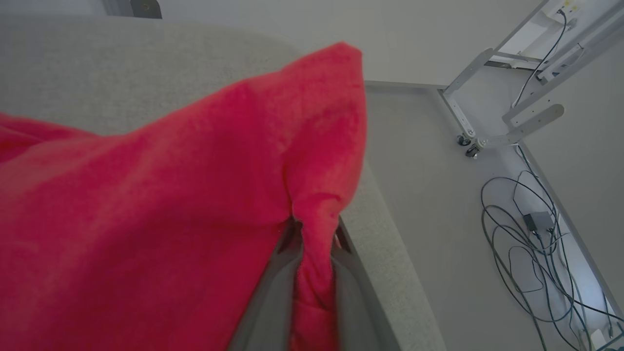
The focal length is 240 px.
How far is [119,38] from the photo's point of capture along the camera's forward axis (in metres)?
0.218

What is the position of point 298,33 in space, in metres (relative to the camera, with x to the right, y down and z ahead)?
(-0.030, -0.323, 0.543)

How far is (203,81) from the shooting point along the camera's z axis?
0.222 m

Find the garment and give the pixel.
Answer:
(194,194)

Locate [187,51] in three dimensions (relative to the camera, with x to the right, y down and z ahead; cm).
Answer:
(-12.3, -12.3, 23.6)

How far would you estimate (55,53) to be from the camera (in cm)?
18.6

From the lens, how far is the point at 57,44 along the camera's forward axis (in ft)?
0.631

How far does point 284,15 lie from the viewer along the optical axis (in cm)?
51.0

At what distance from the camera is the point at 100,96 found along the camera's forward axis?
179mm

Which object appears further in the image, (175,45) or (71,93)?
(175,45)

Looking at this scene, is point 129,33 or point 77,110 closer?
point 77,110

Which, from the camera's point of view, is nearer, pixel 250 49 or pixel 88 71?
pixel 88 71

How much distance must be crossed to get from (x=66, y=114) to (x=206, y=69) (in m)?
0.116

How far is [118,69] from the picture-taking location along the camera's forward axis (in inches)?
7.83

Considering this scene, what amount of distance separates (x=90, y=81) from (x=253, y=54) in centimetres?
14.0

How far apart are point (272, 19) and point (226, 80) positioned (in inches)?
14.47

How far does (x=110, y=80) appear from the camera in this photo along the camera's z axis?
0.190 meters
